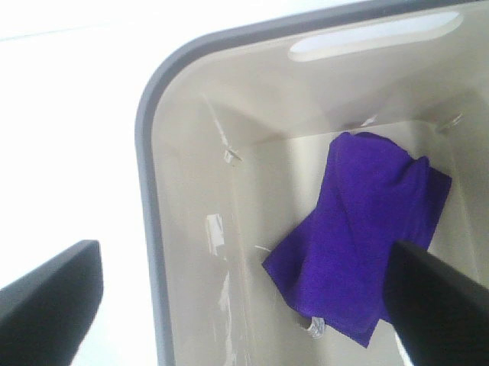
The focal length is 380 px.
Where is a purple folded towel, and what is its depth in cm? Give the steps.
Position in the image: (359, 229)
Endpoints: (312, 316), (403, 149)
Size in pixels = √((403 − 312)² + (316 − 149)²) = 190 px
Actual size ≈ 16.6 cm
Distance = focal length × actual size / size in pixels = 380 × 16.6 / 190 = 33.2 cm
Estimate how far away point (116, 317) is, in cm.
40.4
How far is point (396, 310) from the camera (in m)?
0.11
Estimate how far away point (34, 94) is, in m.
0.42
